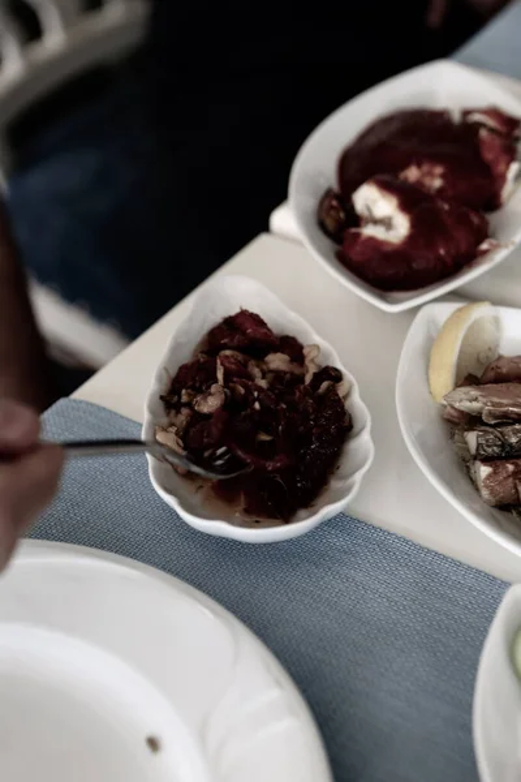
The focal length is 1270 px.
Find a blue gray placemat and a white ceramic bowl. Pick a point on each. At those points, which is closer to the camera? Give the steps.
Blue gray placemat: at (311, 611), depth ≈ 66.6 cm
White ceramic bowl: at (183, 349), depth ≈ 74.7 cm
Comparison: 66.6 < 74.7
Answer: blue gray placemat
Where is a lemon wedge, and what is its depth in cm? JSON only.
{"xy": [463, 347], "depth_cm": 75.1}
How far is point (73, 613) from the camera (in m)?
0.63
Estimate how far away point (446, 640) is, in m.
0.65
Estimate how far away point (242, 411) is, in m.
0.70
